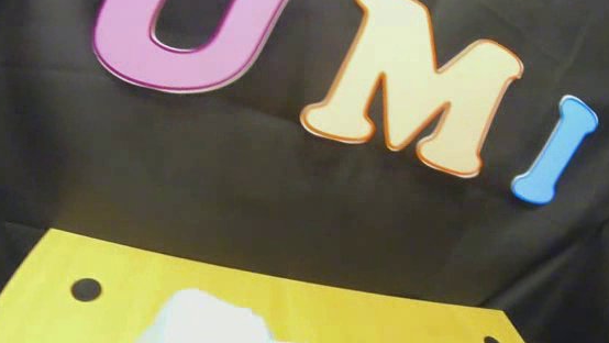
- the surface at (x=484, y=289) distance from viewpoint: 0.713 m
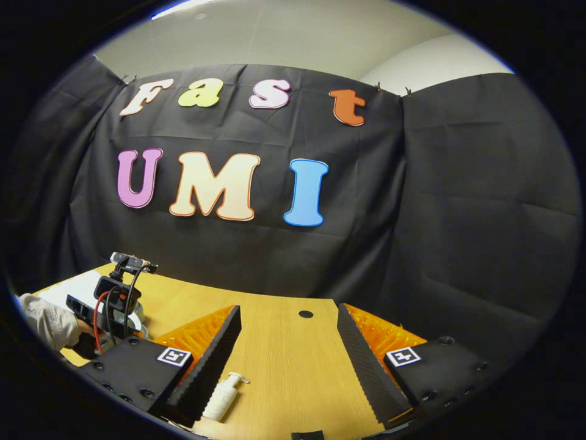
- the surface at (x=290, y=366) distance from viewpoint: 0.379 m
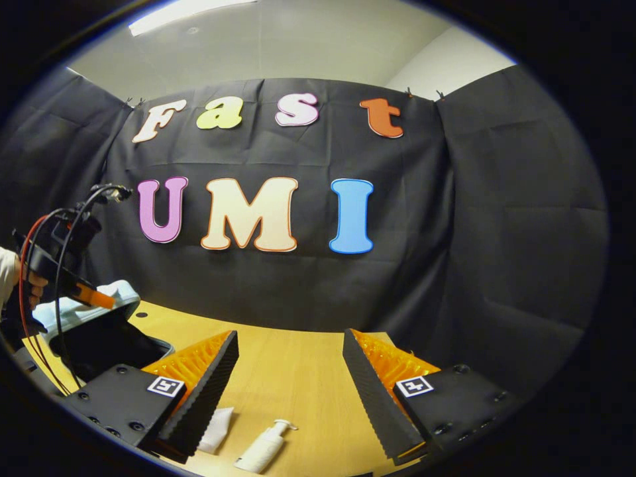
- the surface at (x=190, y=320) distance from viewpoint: 0.736 m
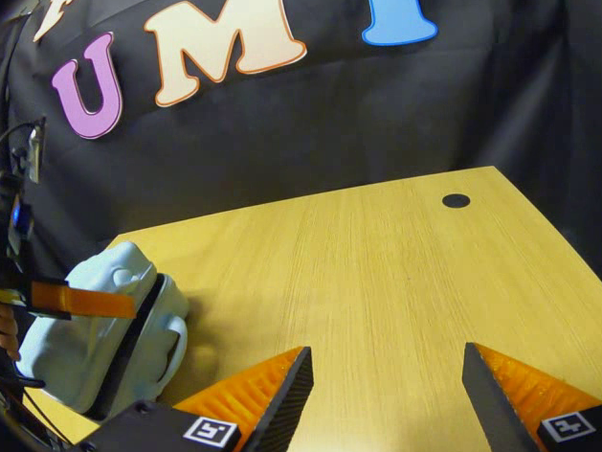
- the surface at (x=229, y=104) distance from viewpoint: 0.701 m
